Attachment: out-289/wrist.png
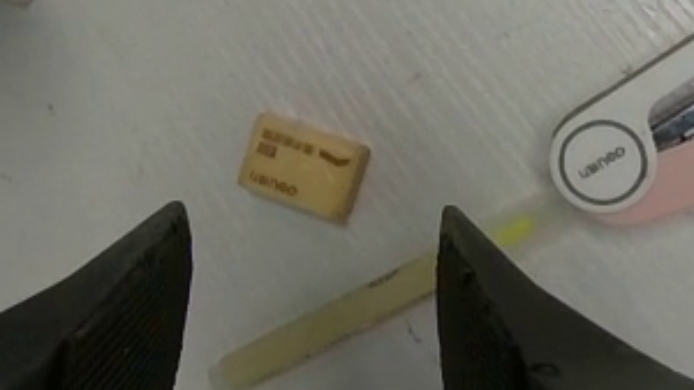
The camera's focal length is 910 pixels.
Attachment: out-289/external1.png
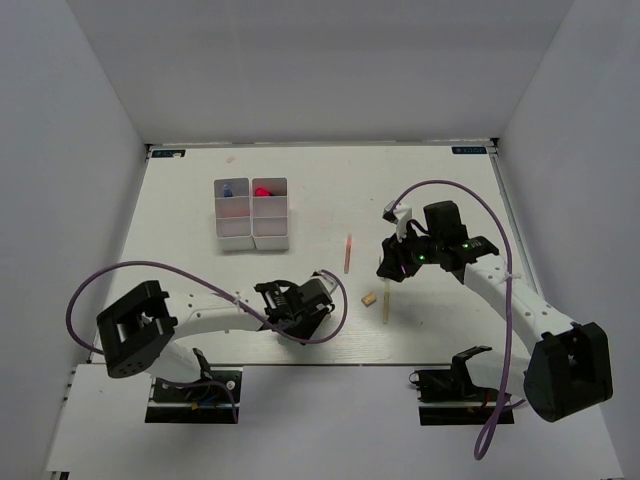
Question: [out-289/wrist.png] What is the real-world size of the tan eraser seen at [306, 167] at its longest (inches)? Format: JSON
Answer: {"answer_in": 1.4}

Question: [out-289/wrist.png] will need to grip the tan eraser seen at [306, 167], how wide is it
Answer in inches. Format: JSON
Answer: {"answer_in": 0.9}

